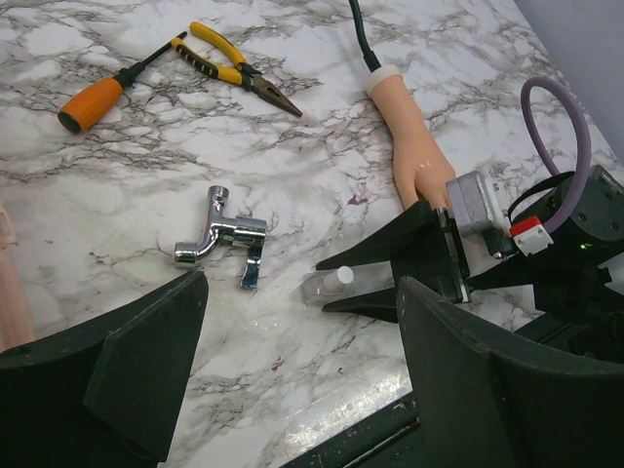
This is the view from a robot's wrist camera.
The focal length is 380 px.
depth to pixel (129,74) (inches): 15.0
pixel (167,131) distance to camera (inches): 15.3
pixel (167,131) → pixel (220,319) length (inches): 7.9
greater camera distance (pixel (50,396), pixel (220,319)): pixel (220,319)
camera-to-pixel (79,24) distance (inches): 15.7
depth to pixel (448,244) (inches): 11.9
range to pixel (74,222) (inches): 12.8
